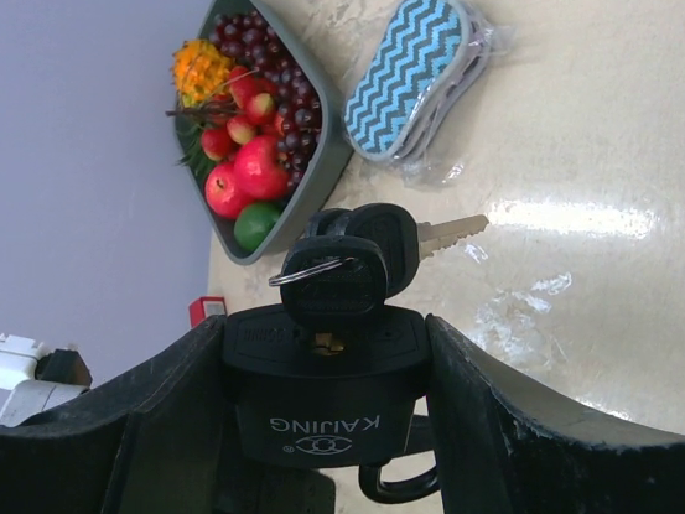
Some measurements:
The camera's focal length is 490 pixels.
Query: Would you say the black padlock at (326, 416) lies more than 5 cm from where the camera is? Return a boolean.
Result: true
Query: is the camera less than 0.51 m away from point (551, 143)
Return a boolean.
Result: true
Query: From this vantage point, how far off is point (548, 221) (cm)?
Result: 38.9 cm
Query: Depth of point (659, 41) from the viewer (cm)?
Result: 33.6 cm
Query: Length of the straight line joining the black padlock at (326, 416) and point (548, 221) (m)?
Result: 0.319 m
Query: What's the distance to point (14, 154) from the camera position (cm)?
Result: 63.3 cm
